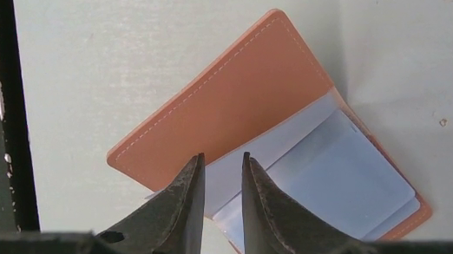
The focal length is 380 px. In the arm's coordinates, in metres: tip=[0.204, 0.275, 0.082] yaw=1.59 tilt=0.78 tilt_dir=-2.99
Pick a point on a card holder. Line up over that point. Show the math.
Card holder: at (262, 106)
Going straight down, the gripper lands at: (231, 148)
Offset right in the picture ~ 0.015 m
Offset up in the picture ~ 0.021 m
Picture right, in the arm's axes = (cos(yaw), sin(yaw)) = (cos(1.59), sin(1.59)) = (-0.019, 1.000)
Picture up, in the arm's axes = (-sin(yaw), cos(yaw)) = (-1.000, -0.019)
Move = offset right * picture right + offset up * picture up = 0.015 * (-0.019, 1.000) + 0.021 * (-1.000, -0.019) = (-0.021, 0.015) m
New position = tip + move = (0.204, 0.275) + (-0.021, 0.015) = (0.183, 0.290) m
Length of the move = sqrt((-0.021)**2 + 0.015**2) = 0.026 m
Lined up to begin with (within 0.02 m)? 0.026 >= 0.02, so no
